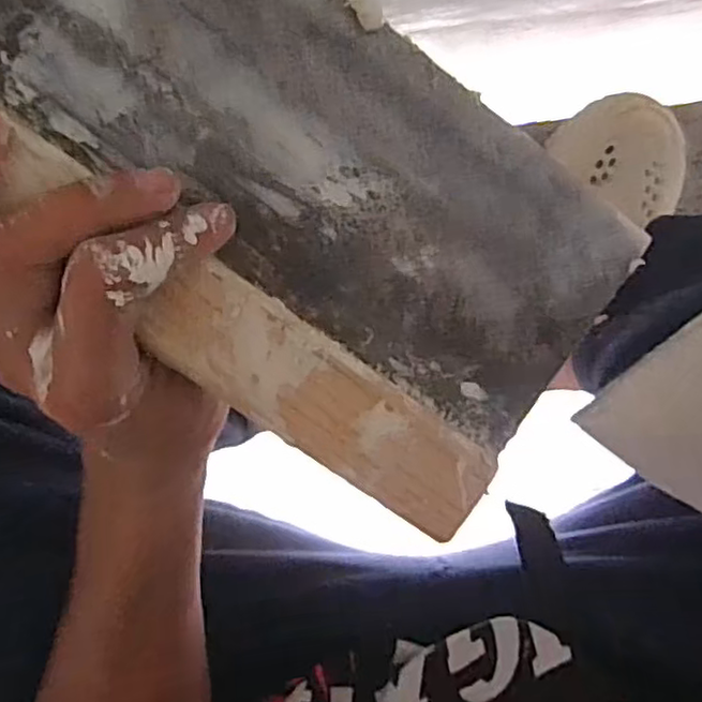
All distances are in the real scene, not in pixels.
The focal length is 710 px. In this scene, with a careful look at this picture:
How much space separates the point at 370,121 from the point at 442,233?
40mm

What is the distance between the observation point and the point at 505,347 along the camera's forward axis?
0.224 m

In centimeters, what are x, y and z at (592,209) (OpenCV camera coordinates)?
(7.5, -4.6, 22.1)

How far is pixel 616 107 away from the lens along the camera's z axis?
51.4cm

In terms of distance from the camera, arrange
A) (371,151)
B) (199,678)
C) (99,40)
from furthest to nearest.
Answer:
(199,678), (371,151), (99,40)

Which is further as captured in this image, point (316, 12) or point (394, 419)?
point (394, 419)

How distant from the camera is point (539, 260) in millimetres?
220

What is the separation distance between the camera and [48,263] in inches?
6.65

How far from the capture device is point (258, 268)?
0.670 feet

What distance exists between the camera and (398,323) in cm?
21.6

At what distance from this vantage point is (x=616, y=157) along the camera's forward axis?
527 mm

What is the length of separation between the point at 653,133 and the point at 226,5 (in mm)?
431

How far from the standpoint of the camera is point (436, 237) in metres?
0.212

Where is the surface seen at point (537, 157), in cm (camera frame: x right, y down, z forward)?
(5.6, -6.0, 21.2)

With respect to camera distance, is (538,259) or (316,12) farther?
(538,259)

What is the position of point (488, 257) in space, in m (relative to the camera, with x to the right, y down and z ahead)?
(0.041, -0.030, 0.217)

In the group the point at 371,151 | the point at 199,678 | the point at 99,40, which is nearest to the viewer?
the point at 99,40

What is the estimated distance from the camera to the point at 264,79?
19.3 centimetres

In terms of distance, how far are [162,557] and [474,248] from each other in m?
0.159

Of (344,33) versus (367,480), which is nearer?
(344,33)

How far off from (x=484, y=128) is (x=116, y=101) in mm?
108

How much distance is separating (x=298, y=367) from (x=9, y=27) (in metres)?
0.122

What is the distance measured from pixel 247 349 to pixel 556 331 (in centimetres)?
9.8
